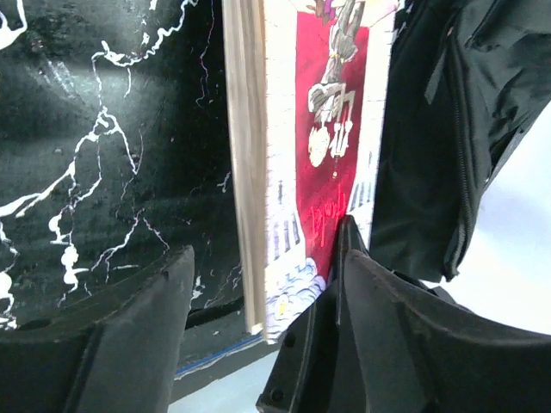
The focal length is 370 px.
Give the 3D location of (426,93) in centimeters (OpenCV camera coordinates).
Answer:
(9.4, -7.0, 23.1)

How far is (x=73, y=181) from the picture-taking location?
18.1 cm

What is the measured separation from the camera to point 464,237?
0.25m

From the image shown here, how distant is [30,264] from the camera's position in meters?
0.19

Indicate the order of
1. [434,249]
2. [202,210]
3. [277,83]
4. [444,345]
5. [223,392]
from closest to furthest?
[444,345] → [277,83] → [202,210] → [434,249] → [223,392]

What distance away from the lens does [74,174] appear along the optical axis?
7.05 inches

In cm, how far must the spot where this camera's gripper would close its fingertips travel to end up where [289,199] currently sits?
3.7

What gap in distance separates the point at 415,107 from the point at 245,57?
16.6cm

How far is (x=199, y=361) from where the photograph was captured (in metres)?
0.38

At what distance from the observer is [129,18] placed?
0.504ft

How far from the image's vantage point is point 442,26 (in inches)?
9.83

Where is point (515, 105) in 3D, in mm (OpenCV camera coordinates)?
(260, -110, 402)

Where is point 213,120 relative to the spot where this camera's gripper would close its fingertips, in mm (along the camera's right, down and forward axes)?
(-32, -68, 62)

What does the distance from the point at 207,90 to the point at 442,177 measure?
0.17 metres

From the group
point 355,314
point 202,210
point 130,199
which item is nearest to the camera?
point 355,314

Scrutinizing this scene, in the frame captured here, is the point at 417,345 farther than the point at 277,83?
No

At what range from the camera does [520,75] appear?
34.4 cm

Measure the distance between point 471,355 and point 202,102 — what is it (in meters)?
0.18

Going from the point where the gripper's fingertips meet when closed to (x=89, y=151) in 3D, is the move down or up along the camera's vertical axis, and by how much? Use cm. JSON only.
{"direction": "up", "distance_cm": 4.5}

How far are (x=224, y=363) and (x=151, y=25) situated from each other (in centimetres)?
35.9

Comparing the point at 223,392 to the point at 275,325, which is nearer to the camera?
the point at 275,325

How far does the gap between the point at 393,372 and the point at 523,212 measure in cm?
73.2

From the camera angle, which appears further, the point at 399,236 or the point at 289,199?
the point at 399,236

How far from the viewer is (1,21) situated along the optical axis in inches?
5.08

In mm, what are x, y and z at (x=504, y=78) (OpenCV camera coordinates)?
(215, -120, 349)

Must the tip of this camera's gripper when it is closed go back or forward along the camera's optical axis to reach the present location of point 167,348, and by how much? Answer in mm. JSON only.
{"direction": "back", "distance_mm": 37}

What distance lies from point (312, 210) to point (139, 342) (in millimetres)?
125
